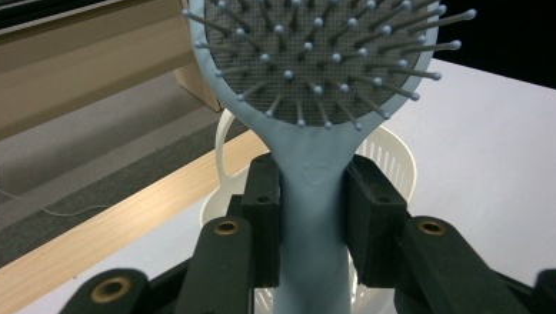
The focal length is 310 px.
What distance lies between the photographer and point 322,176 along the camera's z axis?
89mm

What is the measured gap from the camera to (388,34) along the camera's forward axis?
0.076m

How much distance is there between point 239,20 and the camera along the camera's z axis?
0.077 m

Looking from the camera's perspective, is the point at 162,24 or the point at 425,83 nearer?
the point at 425,83

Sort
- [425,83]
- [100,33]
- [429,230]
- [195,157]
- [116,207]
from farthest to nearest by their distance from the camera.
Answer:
[195,157]
[100,33]
[425,83]
[116,207]
[429,230]

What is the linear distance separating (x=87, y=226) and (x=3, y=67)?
118.8cm

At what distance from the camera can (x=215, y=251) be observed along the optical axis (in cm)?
6.3

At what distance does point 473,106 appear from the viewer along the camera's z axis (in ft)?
1.393

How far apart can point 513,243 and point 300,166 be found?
11.19 inches

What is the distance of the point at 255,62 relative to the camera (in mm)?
83

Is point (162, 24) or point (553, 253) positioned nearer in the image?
point (553, 253)

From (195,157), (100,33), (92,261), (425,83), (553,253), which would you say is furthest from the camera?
(195,157)

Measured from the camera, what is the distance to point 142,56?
1.455 metres

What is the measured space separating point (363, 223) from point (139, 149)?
1779 mm

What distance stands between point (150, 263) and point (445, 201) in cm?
30.4

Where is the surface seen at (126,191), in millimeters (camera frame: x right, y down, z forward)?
(-701, 162, 1446)

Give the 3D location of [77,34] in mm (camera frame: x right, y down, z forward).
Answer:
(-809, -495, 1263)

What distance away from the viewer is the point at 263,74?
8.3 centimetres

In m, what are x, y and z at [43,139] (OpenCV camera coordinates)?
(-1.415, -0.108, 1.889)

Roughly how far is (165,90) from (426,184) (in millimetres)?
2124

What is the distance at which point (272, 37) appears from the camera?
8.0cm

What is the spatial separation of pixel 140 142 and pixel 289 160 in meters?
1.818

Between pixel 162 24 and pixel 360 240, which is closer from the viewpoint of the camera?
pixel 360 240
